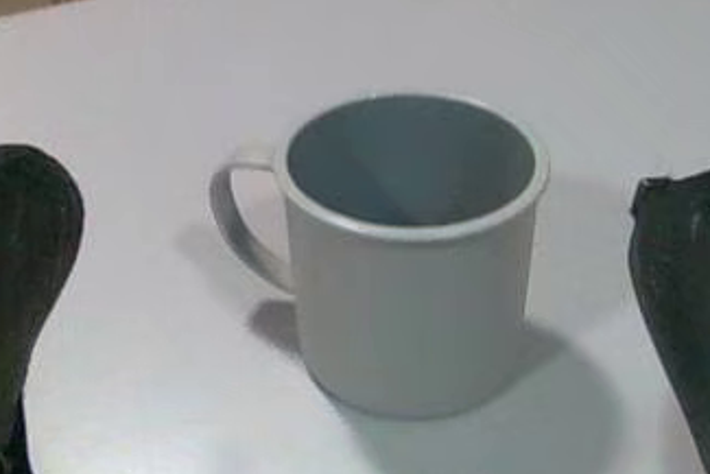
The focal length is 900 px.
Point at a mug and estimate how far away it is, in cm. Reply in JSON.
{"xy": [409, 191], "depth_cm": 32.2}
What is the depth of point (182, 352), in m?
0.323
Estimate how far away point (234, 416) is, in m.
0.296
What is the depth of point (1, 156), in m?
0.086
